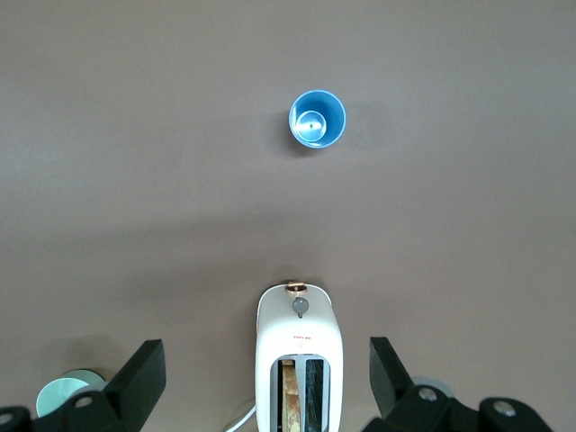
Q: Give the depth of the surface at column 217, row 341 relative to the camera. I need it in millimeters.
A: 670 millimeters
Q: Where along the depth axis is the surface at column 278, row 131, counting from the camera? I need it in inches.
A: 23.9 inches
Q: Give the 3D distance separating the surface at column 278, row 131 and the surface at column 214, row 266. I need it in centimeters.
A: 27.1 centimeters
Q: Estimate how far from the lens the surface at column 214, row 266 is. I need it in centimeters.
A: 64.5 centimeters
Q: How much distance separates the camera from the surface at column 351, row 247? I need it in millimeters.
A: 644 millimeters
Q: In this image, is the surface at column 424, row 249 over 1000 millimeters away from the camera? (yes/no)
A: No
